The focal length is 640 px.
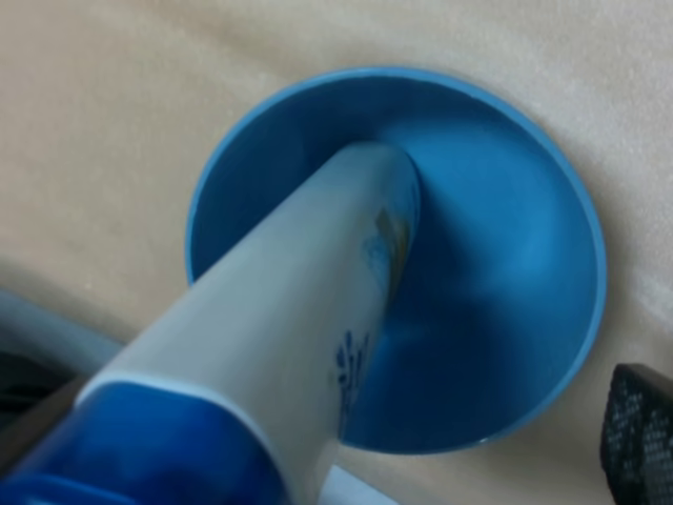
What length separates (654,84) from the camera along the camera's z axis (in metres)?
0.194

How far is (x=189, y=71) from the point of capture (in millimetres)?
221

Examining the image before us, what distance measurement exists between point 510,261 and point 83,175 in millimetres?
161

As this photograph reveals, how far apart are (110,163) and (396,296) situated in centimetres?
11.7

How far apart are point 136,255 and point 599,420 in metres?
0.188

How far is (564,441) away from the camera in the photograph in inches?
9.71

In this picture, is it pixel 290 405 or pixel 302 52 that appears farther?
pixel 302 52

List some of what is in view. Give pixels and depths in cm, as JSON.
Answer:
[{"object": "bottle", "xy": [306, 305], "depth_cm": 10.6}, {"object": "bowl", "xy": [515, 254], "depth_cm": 21.5}]

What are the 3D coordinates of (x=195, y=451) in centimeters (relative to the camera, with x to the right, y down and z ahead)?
(-1.6, 2.3, 7.4)

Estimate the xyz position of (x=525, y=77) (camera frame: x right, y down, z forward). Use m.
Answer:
(0.058, -0.055, 0.200)

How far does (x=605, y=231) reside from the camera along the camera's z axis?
8.41 inches

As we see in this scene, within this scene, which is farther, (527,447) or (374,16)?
(527,447)

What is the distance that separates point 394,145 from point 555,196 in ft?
0.170

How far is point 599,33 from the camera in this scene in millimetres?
192

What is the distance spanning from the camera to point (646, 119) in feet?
0.650

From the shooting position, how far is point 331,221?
5.26 inches

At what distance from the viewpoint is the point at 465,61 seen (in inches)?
7.94

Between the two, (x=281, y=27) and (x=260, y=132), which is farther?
(x=281, y=27)
